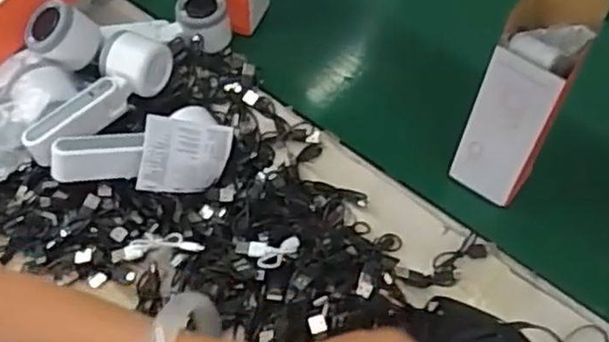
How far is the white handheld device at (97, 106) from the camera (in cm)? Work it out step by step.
Edges: (156, 39), (40, 165)
Real span ≈ 17.2 cm
Apparent span = √((156 − 40)² + (165 − 39)²) = 171 px
Focal length ≈ 690 px
Distance = focal length × real span / apparent span = 690 × 17.2 / 171 = 69.4 cm
